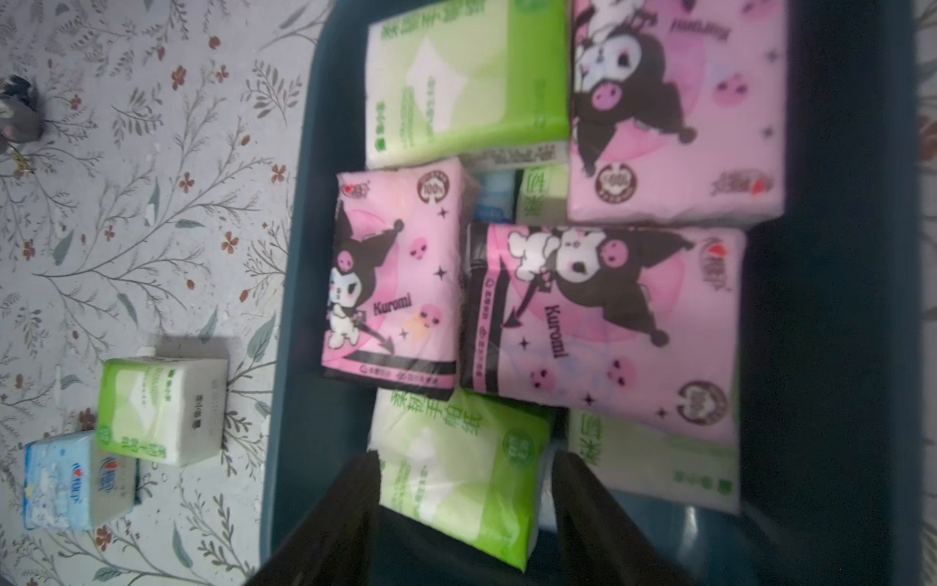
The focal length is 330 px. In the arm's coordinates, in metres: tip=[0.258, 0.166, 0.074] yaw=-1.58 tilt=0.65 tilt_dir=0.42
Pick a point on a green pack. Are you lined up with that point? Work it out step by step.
Green pack: pixel (457, 488)
Going straight down, the gripper lands at: (490, 440)
Offset right in the picture ≈ -0.013 m
Offset up in the picture ≈ -0.017 m
Picture right, in the arm's axes = (cos(yaw), sin(yaw)) = (cos(-1.58), sin(-1.58)) = (-0.009, -1.000)
Picture up, in the arm's axes = (-sin(yaw), cos(yaw)) = (1.000, -0.009)
Move = offset right × picture right + offset up × picture up = -0.013 × (-0.009, -1.000) + (-0.017) × (1.000, -0.009) = (-0.017, 0.013) m
Target = tip + move = (0.258, 0.166) + (-0.017, 0.013) = (0.241, 0.179) m
Distance to move = √((-0.017)² + 0.013²) = 0.021 m
Lined up (within 0.02 m)? 0.021 ≥ 0.02, so no
